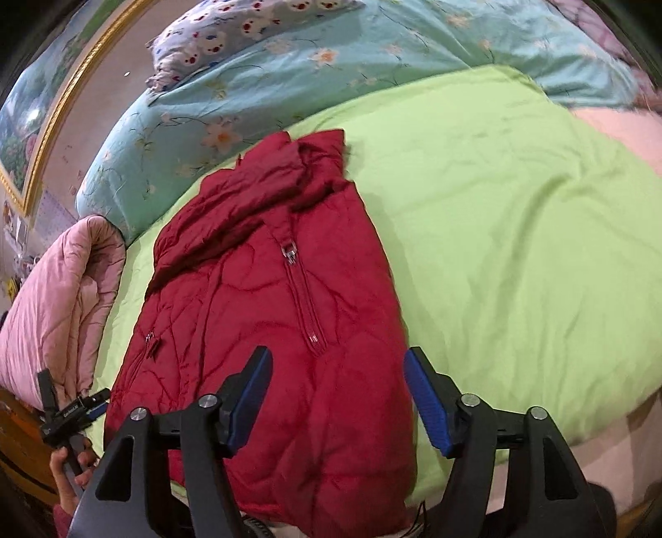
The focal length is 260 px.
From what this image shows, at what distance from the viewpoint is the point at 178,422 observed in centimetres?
6.6

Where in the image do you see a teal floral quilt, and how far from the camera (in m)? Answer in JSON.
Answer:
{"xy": [289, 83], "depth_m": 0.452}

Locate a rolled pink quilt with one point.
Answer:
(57, 298)

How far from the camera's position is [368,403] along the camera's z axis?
12.5 centimetres

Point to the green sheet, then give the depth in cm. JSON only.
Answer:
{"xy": [516, 231], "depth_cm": 17.3}

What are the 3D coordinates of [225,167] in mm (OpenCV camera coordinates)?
(-289, -306, 577)

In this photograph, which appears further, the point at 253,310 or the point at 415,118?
the point at 415,118

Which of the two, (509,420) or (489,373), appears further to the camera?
(489,373)

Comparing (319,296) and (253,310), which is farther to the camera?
(253,310)

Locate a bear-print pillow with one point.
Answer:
(248, 29)

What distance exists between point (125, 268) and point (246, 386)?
942 millimetres

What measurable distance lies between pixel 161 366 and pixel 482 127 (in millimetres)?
605

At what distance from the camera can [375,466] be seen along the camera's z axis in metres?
0.106

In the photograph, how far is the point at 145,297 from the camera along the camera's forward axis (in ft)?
1.448

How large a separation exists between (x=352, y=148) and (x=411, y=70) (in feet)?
1.041

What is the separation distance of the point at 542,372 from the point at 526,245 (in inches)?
4.16

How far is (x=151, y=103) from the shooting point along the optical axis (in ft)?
1.327

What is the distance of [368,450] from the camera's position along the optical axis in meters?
0.111

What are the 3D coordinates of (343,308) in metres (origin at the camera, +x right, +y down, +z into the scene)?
(0.006, 0.018, 0.184)

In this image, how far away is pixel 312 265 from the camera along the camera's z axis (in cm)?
23.8

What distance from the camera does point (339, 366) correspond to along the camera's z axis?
14.6 cm
